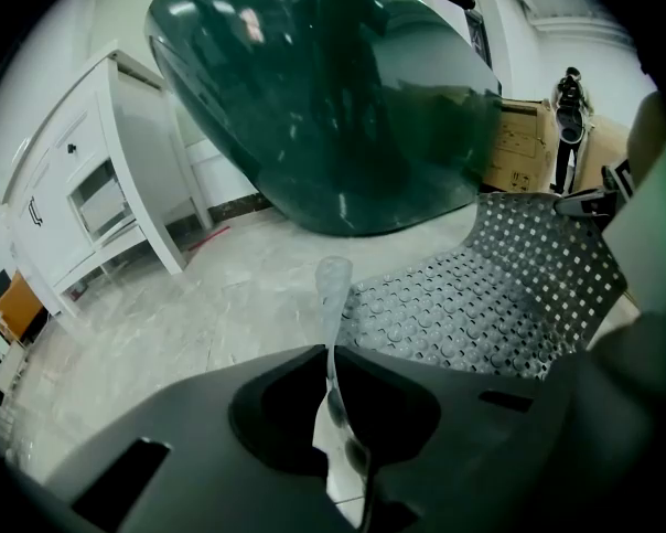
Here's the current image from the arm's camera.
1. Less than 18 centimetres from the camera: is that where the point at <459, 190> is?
No
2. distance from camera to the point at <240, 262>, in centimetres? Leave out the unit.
43.6
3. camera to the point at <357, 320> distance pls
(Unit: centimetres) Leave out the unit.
25.1
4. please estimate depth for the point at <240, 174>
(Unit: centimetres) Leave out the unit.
68.8
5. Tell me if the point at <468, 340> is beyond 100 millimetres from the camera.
Yes
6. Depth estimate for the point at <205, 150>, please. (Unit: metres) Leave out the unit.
0.572
